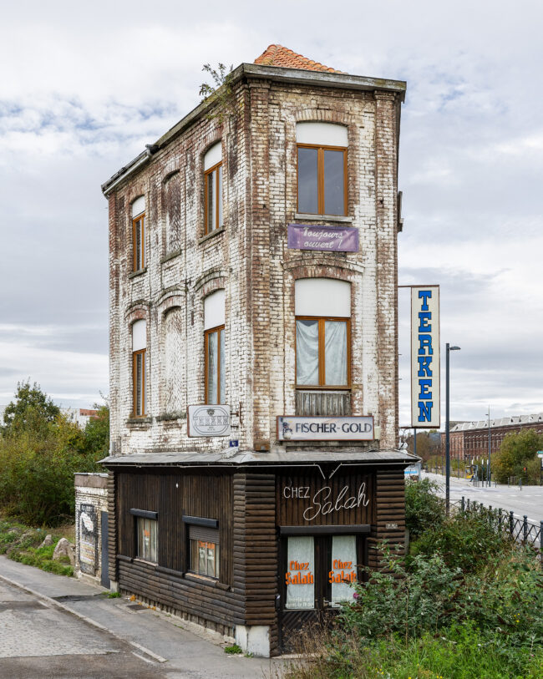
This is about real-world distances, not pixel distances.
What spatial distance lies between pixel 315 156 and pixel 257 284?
3047mm

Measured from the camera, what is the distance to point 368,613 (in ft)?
37.0

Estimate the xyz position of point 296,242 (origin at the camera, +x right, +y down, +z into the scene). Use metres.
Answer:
(0.52, -1.98, 16.28)

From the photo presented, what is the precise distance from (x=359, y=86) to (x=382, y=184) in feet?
6.83

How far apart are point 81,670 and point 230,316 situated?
7.29m

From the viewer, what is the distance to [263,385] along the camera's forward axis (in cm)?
1581

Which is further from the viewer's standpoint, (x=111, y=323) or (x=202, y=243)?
(x=111, y=323)

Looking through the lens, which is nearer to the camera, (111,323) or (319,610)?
(319,610)

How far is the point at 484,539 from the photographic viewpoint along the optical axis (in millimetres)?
18141

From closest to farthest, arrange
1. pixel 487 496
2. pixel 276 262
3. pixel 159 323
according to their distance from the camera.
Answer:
pixel 276 262
pixel 159 323
pixel 487 496

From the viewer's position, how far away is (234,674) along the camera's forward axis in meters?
13.6

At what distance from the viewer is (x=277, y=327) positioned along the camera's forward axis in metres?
16.1

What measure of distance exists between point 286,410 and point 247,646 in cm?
450

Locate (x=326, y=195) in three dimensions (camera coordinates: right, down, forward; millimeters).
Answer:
(1145, -3025, 16672)

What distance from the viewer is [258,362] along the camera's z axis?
15859 mm

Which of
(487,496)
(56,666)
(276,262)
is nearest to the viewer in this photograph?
(56,666)

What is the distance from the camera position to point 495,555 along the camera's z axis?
17.5 metres

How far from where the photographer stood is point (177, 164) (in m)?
19.5

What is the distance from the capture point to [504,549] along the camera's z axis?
18078 mm

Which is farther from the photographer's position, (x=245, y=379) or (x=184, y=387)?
(x=184, y=387)

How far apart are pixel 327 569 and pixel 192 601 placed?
3.36m

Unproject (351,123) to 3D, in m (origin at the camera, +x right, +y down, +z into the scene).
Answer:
(1.67, -4.53, 16.69)

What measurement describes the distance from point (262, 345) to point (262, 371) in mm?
521
